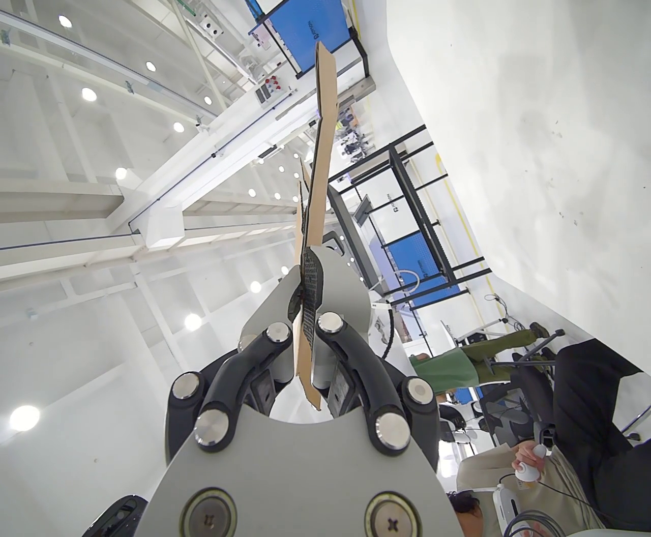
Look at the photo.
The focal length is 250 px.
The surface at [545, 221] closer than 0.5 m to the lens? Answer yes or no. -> Yes
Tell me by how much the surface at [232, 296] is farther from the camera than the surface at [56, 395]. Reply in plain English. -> 2.14 m farther.
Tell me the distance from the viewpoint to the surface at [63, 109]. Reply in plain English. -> Roughly 2.99 m from the viewpoint.
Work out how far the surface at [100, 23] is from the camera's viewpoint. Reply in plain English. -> The depth is 3.46 m.
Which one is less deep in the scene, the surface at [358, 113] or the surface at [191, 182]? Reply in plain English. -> Looks like the surface at [191, 182].
